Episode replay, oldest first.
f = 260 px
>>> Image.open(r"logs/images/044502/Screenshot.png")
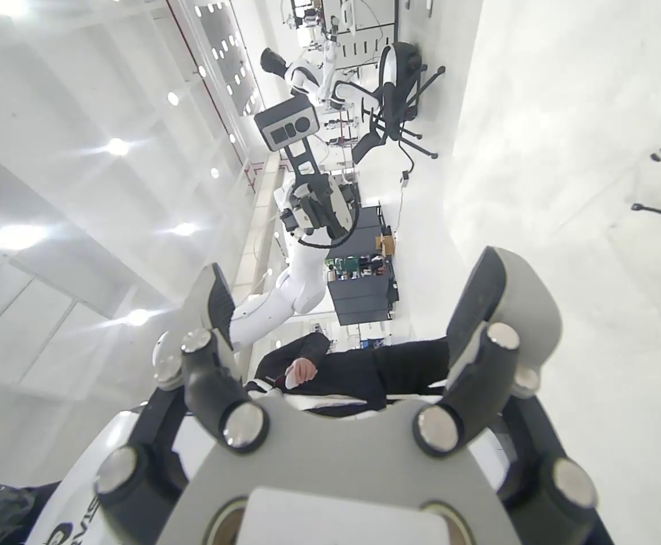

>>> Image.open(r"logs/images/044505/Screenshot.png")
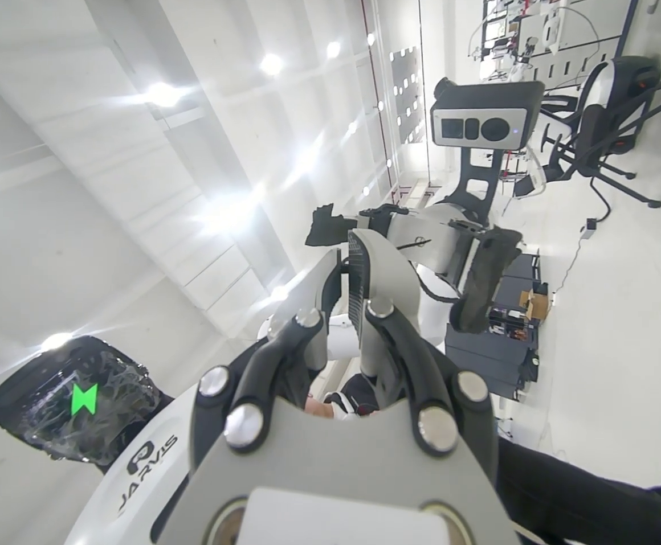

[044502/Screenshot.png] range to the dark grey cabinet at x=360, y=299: 524 cm.
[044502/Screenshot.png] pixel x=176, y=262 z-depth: 479 cm.
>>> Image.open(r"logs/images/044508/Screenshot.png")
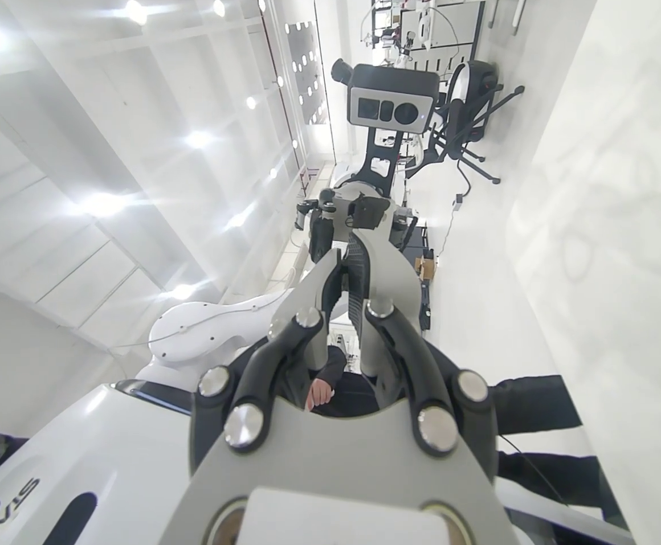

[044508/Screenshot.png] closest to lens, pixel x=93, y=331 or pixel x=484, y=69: Pixel x=484, y=69.
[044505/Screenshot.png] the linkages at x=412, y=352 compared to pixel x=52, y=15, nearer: The linkages at x=412, y=352.
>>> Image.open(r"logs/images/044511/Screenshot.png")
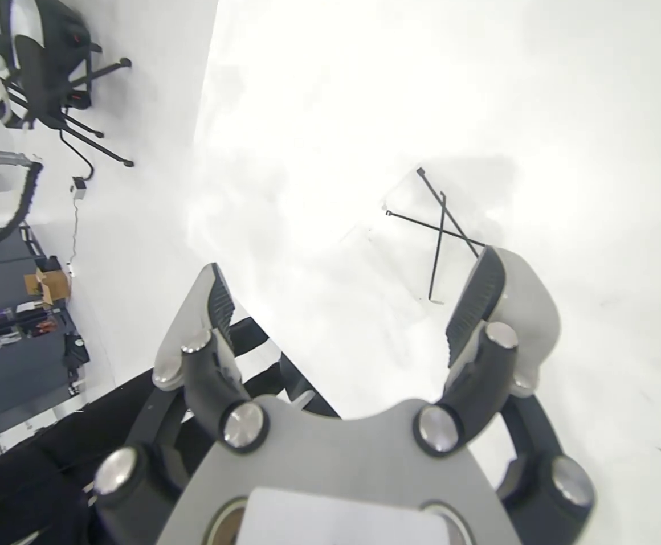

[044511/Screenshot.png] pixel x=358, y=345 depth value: 29 cm.
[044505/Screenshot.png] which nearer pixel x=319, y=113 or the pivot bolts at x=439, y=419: The pivot bolts at x=439, y=419.
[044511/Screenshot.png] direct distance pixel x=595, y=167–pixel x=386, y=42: 17 cm.
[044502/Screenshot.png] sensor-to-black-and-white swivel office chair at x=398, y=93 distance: 213 cm.
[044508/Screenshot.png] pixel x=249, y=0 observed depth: 434 cm.
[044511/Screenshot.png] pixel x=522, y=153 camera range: 16 cm.
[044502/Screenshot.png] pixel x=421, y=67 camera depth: 205 cm.
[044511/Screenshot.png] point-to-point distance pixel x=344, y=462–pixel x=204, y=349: 6 cm.
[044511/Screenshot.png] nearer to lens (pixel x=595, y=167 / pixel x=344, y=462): Pixel x=344, y=462.
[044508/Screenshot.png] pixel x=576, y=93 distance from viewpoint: 24 cm.
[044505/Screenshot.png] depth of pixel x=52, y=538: 304 cm.
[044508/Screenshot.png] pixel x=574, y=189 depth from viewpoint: 24 cm.
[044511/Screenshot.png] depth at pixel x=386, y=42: 18 cm.
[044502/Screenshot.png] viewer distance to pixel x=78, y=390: 378 cm.
